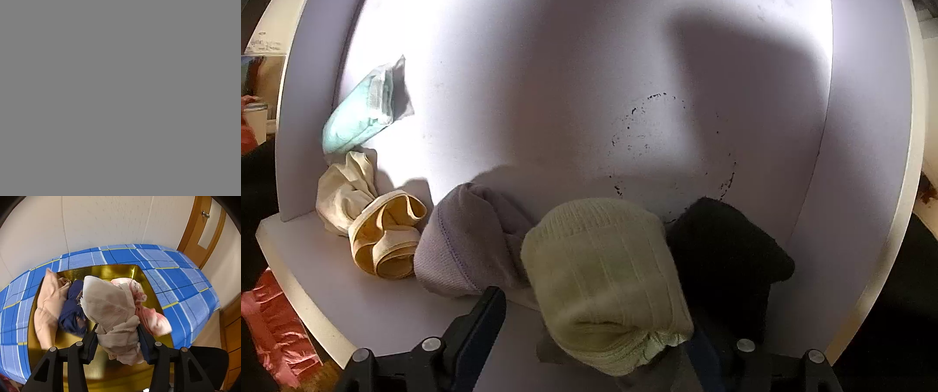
Q: From the camera, how far is the peach cloth at <46, 304>? Roughly is fine.
A: 15 cm
Q: The point at <69, 250> vs the navy cloth at <72, 312>: is the first one nearer the camera? (yes/no)
A: no
Q: Using depth, how far is the peach cloth at <46, 304> from the pink-and-white cloth at <150, 315>? Roughly is fine.
A: 20 cm
Q: So is the gold tray at <105, 372> further from the camera than 10 cm, would you say? (yes/no)
A: yes
Q: Let me check the distance from the blue plaid tablecloth at <173, 280> to the bundled beige cloth at <110, 306>. Roughly is fine.
A: 31 cm
